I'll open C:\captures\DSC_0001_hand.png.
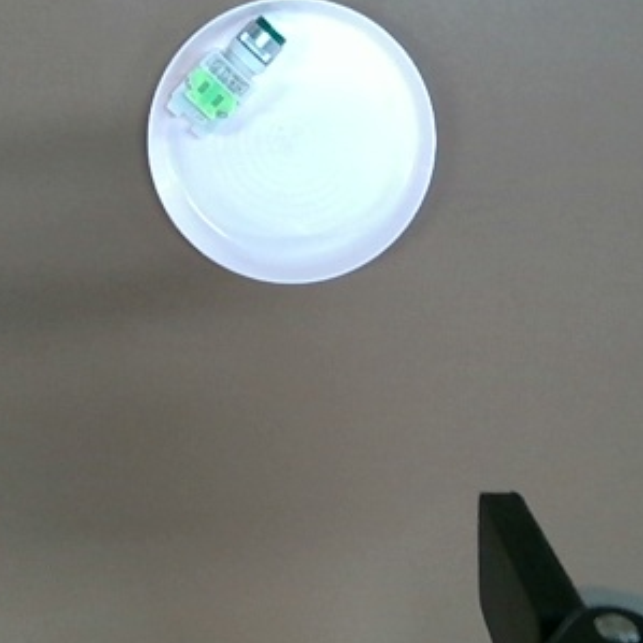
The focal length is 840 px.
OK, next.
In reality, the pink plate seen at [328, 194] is 7.3 inches wide.
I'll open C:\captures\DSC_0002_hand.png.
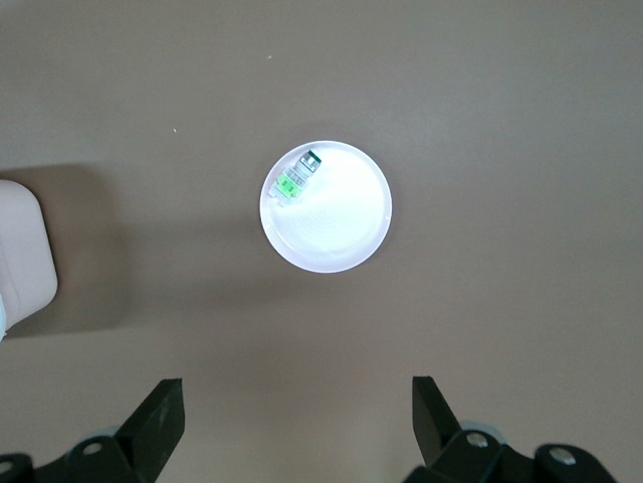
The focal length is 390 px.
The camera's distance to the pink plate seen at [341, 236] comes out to 22.3 inches.
